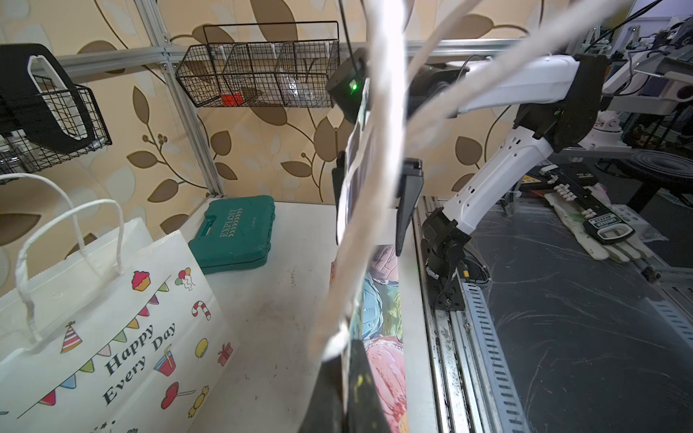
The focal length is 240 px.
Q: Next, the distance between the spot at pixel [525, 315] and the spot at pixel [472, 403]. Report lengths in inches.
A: 8.5 in.
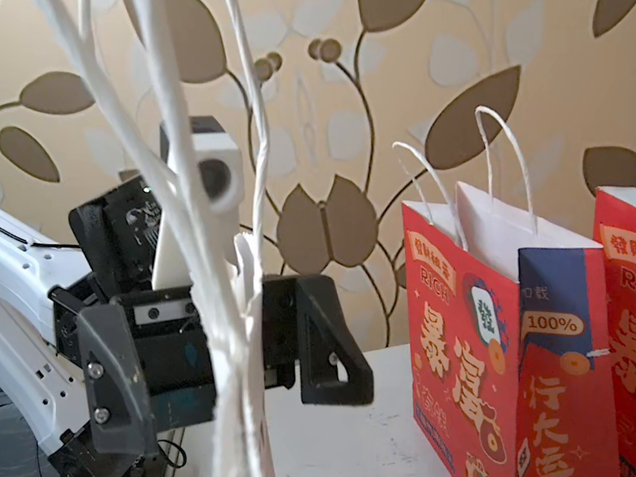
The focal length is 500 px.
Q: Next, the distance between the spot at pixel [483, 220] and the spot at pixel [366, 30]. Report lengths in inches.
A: 12.4 in.
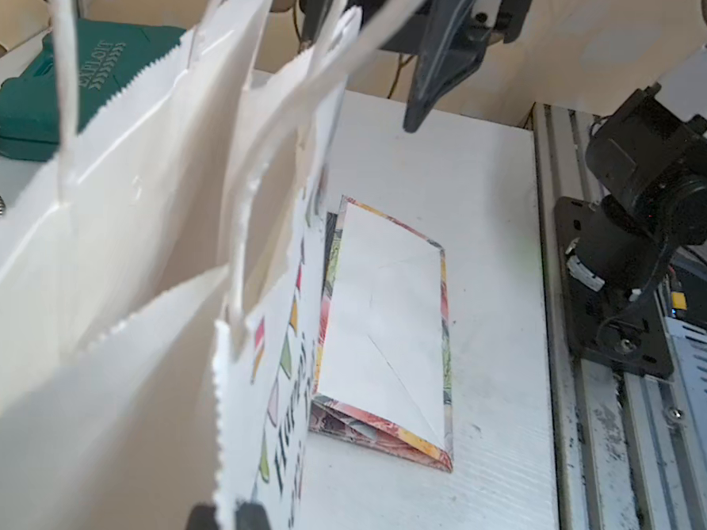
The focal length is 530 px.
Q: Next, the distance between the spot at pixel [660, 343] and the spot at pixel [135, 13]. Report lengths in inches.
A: 30.8 in.
